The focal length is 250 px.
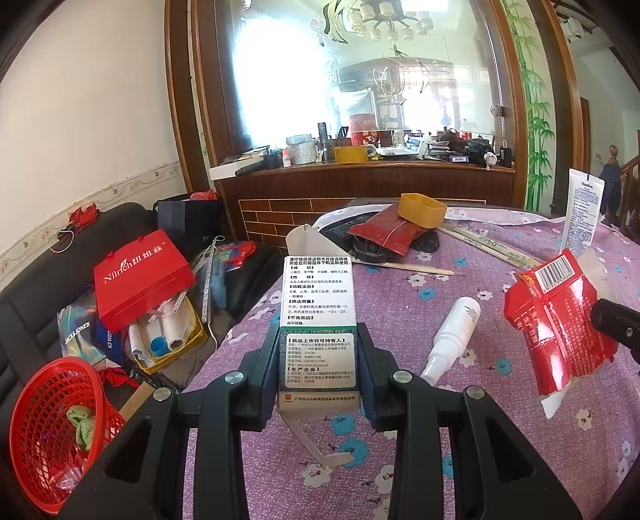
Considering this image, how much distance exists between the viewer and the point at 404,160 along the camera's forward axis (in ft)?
2.211

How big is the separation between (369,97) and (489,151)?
18.85 inches

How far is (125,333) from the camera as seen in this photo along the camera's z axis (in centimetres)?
61.4

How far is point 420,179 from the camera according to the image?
65.3 centimetres

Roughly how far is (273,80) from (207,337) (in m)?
1.084

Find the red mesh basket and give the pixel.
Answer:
(52, 432)

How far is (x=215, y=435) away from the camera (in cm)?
5.1

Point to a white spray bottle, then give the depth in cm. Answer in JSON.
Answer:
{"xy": [454, 334], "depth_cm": 17.5}

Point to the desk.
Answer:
(533,427)

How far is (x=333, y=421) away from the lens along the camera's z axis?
0.501 feet

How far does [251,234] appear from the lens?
3.593 ft

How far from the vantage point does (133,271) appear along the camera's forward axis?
64.0cm

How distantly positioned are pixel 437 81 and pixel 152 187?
1.500 m

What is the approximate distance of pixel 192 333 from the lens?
1.972 ft

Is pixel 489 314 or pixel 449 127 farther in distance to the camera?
pixel 449 127

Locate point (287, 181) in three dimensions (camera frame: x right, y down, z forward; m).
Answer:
(-0.114, -0.306, 0.851)

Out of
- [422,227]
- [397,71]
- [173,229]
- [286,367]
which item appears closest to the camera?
[286,367]

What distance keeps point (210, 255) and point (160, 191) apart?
0.694m

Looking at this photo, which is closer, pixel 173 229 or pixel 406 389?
pixel 406 389

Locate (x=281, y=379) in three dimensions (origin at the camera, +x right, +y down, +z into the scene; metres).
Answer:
(-0.015, 0.046, 0.093)
